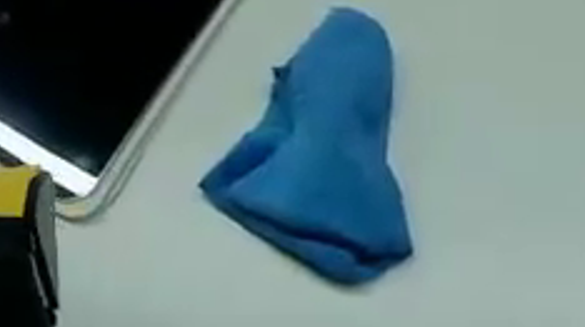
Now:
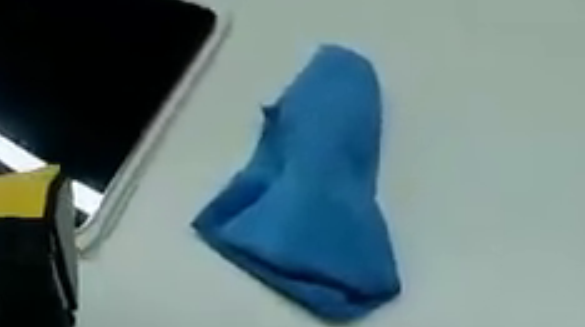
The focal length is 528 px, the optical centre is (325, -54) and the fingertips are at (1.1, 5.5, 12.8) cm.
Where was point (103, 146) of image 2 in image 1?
[110, 115]
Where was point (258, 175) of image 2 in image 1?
[268, 136]
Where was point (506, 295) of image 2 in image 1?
[521, 260]
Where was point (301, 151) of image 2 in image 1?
[312, 110]
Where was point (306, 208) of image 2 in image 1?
[317, 167]
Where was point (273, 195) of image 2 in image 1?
[283, 155]
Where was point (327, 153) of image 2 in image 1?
[339, 112]
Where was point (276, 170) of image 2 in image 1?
[286, 130]
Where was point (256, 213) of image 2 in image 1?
[264, 173]
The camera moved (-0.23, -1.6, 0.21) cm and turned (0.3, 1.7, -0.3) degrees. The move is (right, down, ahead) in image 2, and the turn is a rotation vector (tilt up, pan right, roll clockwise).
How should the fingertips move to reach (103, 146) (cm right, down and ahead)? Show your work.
Match in image 1: (110, 115)
Lens distortion: too large to triangulate
Estimated depth ≈ 22.0 cm
Right of the camera ≈ -10.5 cm
Down from the camera ≈ 9.4 cm
From the fingertips = (right, down, depth) − fingertips = (-10.5, 9.4, 22.0) − (1.1, 5.5, 12.8) = (-11.6, 3.9, 9.2) cm
Between the fingers? no
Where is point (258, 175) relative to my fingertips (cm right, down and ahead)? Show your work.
Match in image 1: (268, 136)
Lens distortion: too large to triangulate
Estimated depth ≈ 20.7 cm
Right of the camera ≈ -2.8 cm
Down from the camera ≈ 9.8 cm
From the fingertips = (right, down, depth) − fingertips = (-2.8, 9.8, 20.7) − (1.1, 5.5, 12.8) = (-3.9, 4.3, 7.9) cm
Between the fingers? no
